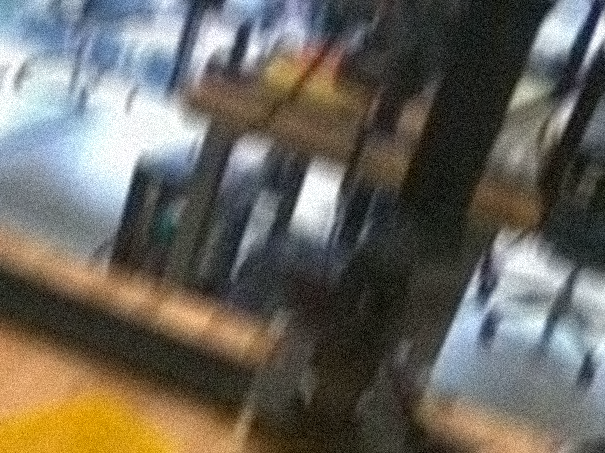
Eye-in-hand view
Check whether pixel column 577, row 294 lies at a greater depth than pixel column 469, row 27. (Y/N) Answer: Y
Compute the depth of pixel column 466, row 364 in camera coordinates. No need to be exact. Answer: 3.2 m
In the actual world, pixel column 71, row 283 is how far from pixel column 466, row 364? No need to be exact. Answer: 2.5 m
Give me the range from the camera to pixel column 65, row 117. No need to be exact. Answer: 4.7 m
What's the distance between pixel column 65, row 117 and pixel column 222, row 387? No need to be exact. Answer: 4.2 m
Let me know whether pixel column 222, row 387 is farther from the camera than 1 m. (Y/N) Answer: N
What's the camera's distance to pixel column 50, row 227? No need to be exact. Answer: 3.3 m
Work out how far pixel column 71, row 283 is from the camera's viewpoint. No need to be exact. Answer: 0.8 m
